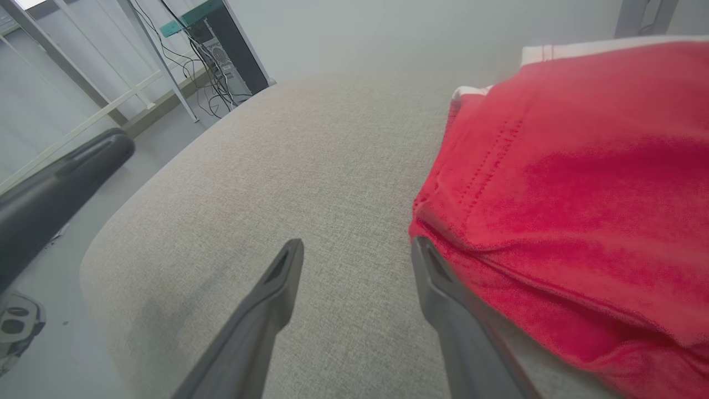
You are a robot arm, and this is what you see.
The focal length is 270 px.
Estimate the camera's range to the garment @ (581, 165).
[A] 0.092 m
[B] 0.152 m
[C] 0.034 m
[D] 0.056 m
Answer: A
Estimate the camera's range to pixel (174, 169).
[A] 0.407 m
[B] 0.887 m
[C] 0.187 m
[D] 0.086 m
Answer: A
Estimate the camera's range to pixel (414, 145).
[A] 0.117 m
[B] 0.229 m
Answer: B
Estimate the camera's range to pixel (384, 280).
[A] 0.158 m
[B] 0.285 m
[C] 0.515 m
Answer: A
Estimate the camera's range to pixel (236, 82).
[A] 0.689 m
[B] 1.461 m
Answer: B
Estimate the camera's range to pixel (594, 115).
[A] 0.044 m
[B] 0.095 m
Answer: B
